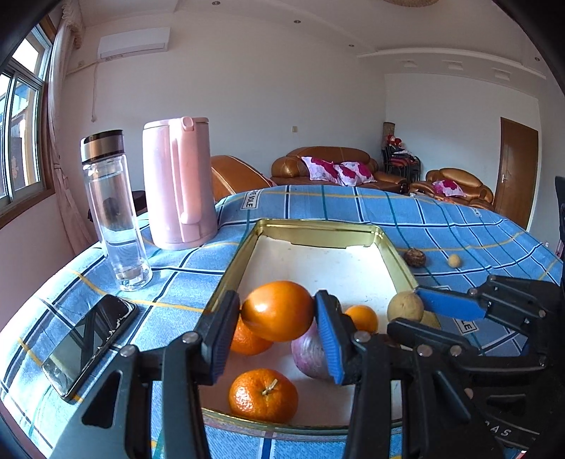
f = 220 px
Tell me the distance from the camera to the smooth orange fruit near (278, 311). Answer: approximately 4.1 inches
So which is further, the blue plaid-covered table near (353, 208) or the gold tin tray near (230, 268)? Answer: the blue plaid-covered table
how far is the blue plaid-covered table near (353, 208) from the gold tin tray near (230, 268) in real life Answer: approximately 12.6 inches
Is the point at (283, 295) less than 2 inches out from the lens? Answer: no
